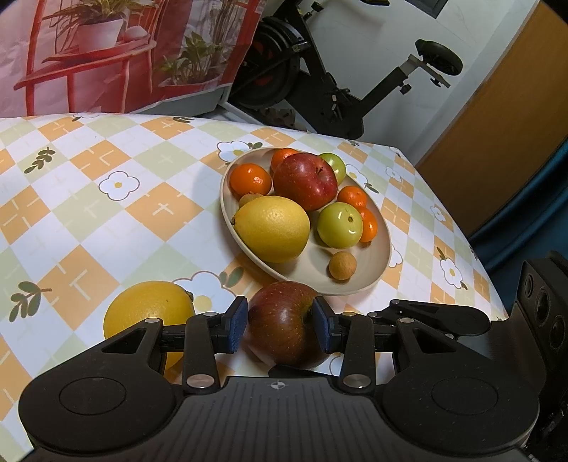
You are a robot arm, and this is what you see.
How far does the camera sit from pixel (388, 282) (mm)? 290 millimeters
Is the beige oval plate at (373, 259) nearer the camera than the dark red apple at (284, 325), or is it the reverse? The dark red apple
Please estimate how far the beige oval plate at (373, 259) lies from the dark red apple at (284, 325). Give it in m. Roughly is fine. 0.18 meters
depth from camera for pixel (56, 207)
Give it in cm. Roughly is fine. 19 centimeters
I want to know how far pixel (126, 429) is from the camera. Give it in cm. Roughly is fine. 4 centimeters
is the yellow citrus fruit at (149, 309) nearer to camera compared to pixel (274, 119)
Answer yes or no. Yes
